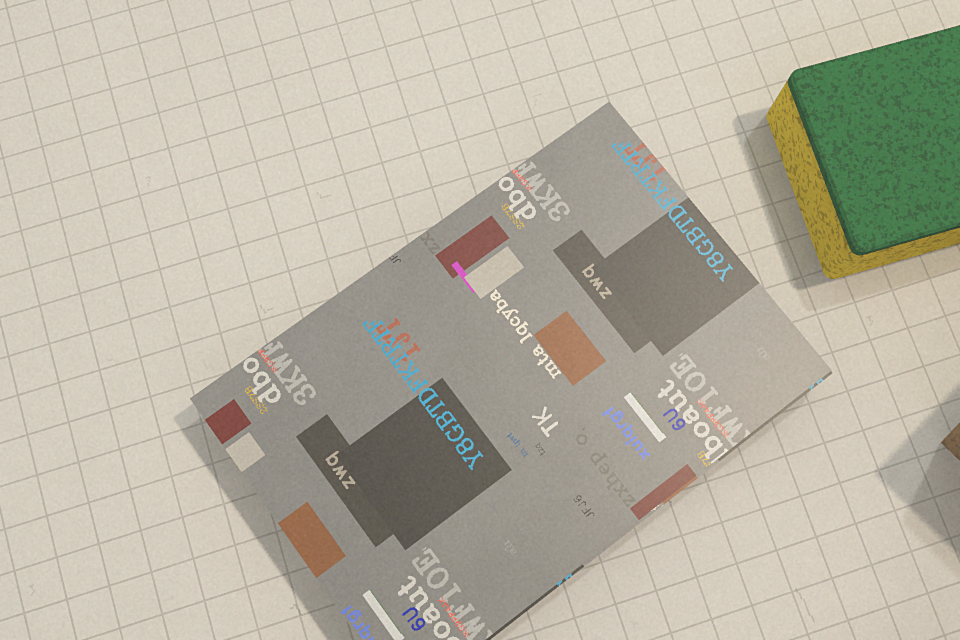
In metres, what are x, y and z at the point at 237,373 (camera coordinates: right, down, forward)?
(-0.082, 0.018, 0.405)

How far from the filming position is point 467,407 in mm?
403

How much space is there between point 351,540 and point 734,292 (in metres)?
0.154

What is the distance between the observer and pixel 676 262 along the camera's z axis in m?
0.416

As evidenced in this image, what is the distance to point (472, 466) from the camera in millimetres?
399

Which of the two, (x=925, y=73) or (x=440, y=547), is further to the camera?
(x=925, y=73)

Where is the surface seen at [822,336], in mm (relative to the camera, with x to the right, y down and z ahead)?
(124, 6, 435)

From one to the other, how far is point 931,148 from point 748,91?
74 mm

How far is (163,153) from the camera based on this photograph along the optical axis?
0.448m

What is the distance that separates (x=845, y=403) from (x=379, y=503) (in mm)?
170

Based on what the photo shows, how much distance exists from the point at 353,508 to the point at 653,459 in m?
0.101

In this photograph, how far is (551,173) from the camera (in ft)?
1.387

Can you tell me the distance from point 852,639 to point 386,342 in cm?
18.8

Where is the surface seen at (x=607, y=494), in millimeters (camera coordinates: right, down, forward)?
(42, 58, 397)

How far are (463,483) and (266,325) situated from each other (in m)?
0.095

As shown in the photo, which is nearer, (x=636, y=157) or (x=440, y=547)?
(x=440, y=547)

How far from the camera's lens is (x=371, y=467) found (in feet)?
1.307

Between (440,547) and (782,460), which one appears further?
(782,460)

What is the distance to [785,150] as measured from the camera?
442 millimetres

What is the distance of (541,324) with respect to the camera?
41.0 centimetres

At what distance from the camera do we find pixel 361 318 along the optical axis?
0.410 m
